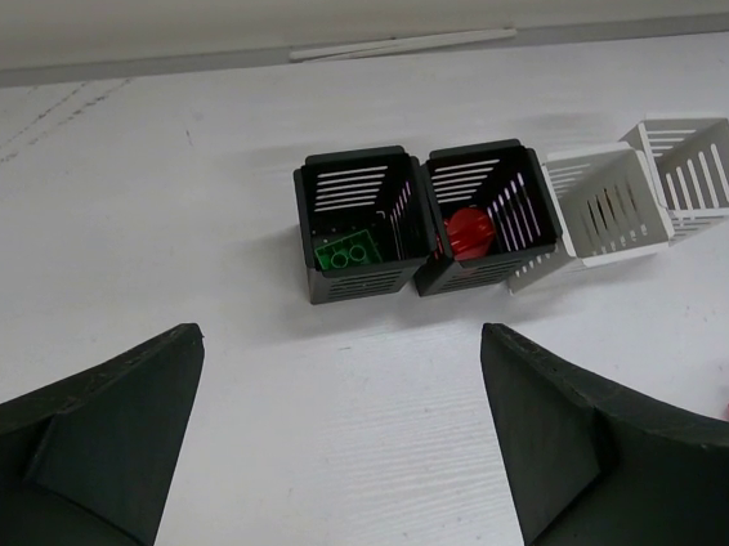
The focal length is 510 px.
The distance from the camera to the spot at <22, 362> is 38 cm.
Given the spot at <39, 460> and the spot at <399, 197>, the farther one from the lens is the spot at <399, 197>.
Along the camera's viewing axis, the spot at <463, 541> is 38 cm out.
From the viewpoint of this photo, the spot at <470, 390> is 42 cm away.
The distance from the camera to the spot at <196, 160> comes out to 44 cm.
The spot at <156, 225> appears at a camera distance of 42 cm.
